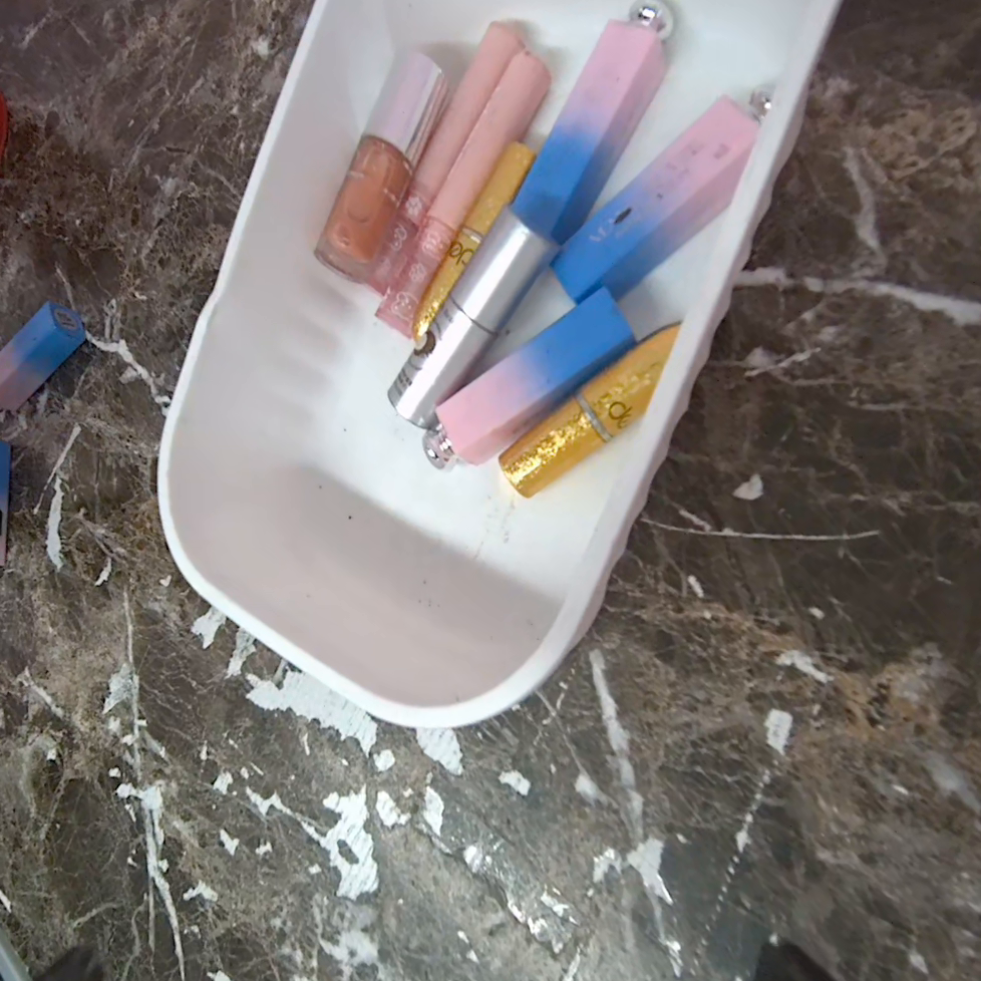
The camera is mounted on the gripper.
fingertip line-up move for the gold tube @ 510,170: 29 mm right / 90 mm up.
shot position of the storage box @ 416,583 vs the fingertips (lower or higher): Higher.
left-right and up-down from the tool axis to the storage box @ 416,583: 5 mm left / 44 mm down.
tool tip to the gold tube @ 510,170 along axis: 213 mm.
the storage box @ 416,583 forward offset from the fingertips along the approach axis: 164 mm.
